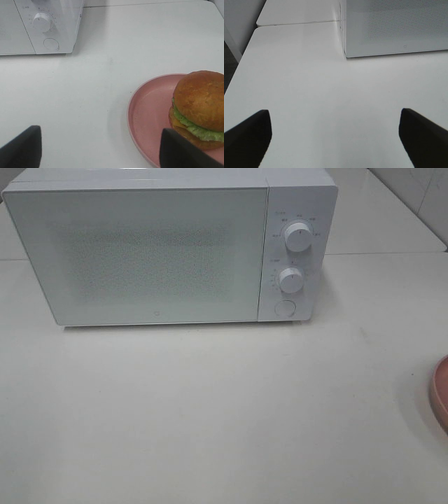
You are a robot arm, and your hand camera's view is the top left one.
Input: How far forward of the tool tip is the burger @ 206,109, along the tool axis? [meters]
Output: 0.164
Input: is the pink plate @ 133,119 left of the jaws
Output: No
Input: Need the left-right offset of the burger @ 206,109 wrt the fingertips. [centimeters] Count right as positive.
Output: 14.6
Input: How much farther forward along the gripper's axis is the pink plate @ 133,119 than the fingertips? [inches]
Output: 9.6
